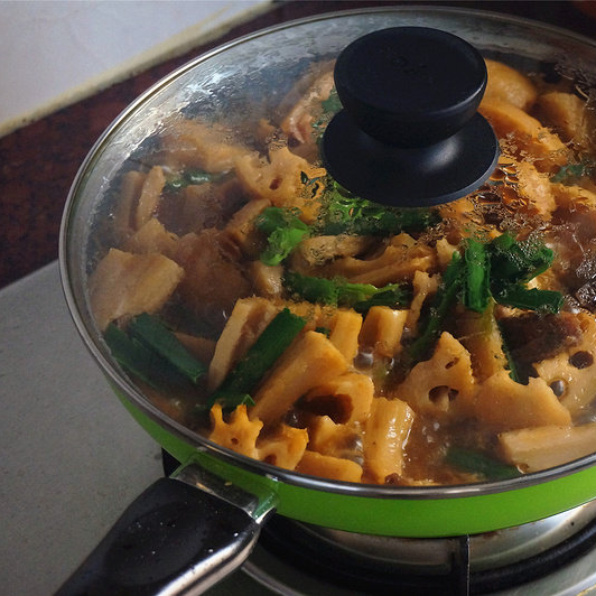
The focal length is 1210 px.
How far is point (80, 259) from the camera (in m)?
0.499
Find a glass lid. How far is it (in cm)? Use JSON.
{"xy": [431, 285], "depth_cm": 47.7}
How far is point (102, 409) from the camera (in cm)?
62.1
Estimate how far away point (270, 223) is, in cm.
49.3
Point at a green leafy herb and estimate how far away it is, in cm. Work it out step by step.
Pixel: (344, 291)
Opposite edges: (283, 283), (408, 299)
Size in pixels = √((408 − 283)² + (299 − 283)²) = 126 px
Real size ≈ 4.9 cm
Distance = focal length × real size / size in pixels = 1210 × 4.9 / 126 = 47.1 cm
